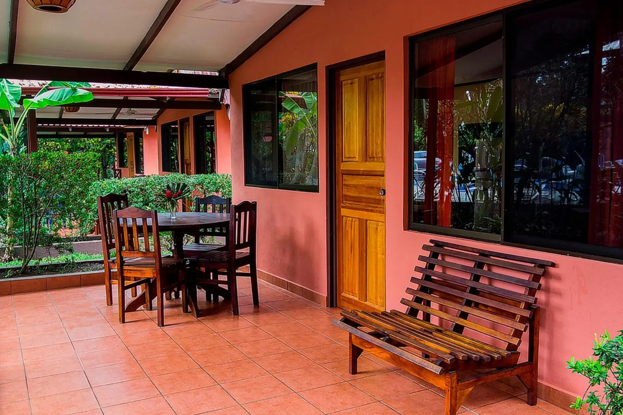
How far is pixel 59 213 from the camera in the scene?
6790mm

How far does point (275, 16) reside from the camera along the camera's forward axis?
587 cm

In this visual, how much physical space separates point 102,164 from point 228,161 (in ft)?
38.7

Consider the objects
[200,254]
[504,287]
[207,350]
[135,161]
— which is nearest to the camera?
[504,287]

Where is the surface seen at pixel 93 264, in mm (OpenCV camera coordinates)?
(-2719, 705, 7181)

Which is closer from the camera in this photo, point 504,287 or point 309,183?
point 504,287

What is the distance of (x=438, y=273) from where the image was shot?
3.85 meters

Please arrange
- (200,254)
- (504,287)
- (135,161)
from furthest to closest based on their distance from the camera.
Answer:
(135,161)
(200,254)
(504,287)

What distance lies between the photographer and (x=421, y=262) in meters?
4.25

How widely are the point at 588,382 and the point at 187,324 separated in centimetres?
323

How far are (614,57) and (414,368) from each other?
6.40 ft

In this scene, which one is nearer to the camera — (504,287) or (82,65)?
(504,287)

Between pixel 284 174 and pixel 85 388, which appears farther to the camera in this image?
pixel 284 174

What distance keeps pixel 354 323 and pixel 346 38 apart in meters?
2.63

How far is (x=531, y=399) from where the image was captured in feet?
10.8

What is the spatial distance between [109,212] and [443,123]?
351 centimetres

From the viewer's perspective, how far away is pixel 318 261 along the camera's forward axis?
569 cm

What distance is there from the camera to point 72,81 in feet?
21.5

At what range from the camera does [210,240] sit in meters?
8.24

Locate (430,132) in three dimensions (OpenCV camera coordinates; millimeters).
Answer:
(871, -550, 4208)

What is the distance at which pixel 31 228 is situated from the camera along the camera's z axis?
6.61 m

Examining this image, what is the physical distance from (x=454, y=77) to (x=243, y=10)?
8.36 feet

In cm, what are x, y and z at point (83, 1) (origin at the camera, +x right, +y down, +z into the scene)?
(-203, -183, 513)
